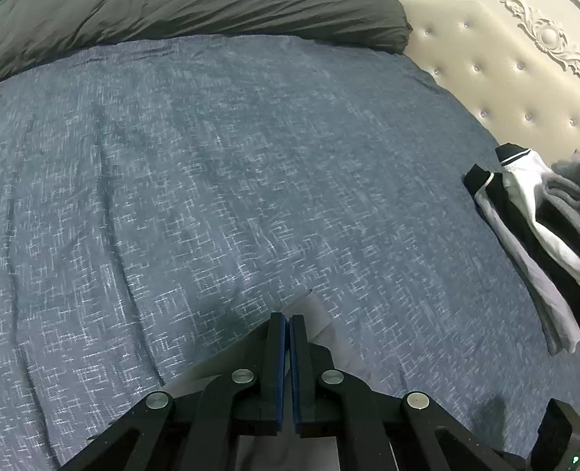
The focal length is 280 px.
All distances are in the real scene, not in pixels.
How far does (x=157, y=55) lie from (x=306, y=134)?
313mm

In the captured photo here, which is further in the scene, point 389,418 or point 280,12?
point 280,12

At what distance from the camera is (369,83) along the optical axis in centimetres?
51.6

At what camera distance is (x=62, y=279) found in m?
0.16

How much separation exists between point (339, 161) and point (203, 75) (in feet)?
0.83

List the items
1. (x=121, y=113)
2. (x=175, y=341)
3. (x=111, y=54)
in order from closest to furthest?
(x=175, y=341) < (x=121, y=113) < (x=111, y=54)

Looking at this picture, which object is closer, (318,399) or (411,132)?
(318,399)

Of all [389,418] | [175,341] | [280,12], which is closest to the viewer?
[389,418]

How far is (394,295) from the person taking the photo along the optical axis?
0.835 ft

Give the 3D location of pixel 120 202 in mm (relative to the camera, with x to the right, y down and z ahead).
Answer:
(-151, -31, 214)

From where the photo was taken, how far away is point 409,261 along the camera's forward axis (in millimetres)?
286

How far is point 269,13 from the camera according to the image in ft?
1.50

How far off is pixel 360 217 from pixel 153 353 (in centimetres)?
23.8

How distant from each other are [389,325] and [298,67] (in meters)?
0.47

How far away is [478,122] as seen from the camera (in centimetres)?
58.8

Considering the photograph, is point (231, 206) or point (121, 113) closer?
point (231, 206)

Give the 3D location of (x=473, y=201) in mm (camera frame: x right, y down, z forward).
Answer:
(319, -63, 405)

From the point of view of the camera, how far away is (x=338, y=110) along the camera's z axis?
0.41m

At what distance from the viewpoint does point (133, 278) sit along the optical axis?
7.28 inches

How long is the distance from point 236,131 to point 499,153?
1.317 feet

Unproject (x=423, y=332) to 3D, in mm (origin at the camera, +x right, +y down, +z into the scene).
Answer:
(135, 96, 244)

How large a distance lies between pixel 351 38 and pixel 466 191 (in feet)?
1.65

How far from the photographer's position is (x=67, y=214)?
189mm
